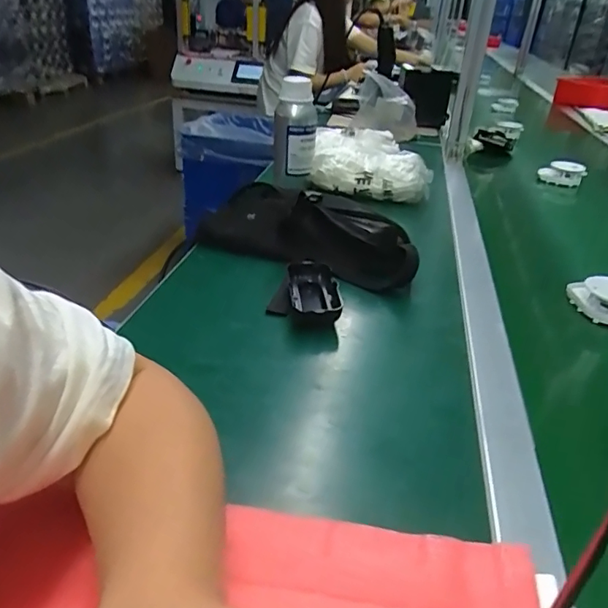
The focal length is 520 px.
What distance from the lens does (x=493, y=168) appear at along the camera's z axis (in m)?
1.28

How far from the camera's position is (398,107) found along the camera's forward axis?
131.8cm

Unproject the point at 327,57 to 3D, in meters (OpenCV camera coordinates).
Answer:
(0.124, -1.290, 2.702)

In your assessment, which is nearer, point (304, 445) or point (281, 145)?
point (304, 445)

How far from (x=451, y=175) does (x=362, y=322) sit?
1.960ft

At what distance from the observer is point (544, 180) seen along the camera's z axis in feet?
3.58

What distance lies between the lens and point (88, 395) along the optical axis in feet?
0.89

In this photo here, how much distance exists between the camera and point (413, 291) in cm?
61.2

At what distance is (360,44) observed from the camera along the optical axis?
2.60m

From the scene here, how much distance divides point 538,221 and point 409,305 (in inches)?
28.80

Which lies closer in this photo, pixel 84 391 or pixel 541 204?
pixel 84 391

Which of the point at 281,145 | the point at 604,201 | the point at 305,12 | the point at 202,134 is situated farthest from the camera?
the point at 305,12

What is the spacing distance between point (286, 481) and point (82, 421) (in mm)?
161

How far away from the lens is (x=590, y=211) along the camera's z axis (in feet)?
3.52

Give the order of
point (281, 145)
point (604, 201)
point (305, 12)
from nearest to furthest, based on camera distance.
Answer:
point (281, 145) → point (604, 201) → point (305, 12)

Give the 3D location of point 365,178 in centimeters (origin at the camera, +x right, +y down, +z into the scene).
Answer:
(10.6, -21.6, 89.1)

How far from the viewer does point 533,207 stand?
3.805ft

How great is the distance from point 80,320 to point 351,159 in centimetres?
69.9

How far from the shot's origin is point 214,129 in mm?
2045

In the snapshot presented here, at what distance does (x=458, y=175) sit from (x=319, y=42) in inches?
64.84

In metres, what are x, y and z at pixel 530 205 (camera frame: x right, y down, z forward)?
(0.510, -0.222, 1.165)

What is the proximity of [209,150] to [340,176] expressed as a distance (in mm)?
1202

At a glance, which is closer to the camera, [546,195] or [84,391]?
[84,391]
